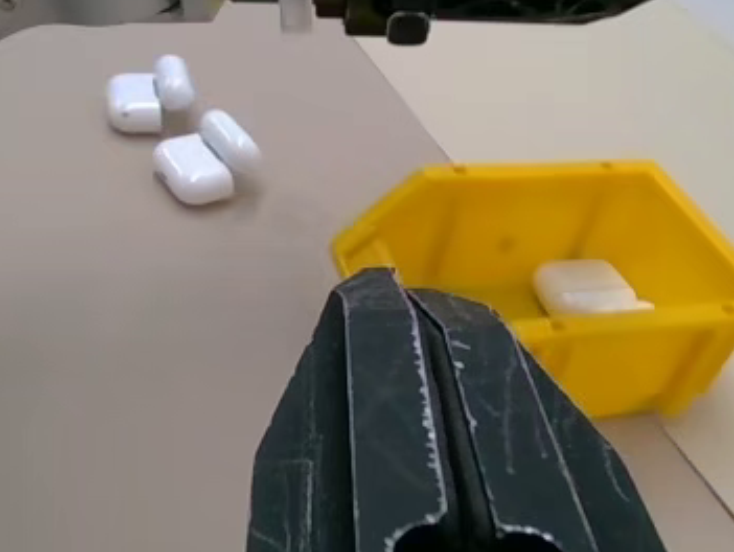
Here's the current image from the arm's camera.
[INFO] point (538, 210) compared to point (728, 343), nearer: point (728, 343)
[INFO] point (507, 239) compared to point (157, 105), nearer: point (507, 239)
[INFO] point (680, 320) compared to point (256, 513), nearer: point (256, 513)
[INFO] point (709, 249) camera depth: 0.387 metres
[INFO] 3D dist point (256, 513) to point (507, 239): 0.366 metres
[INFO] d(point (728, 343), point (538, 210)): 0.109 metres
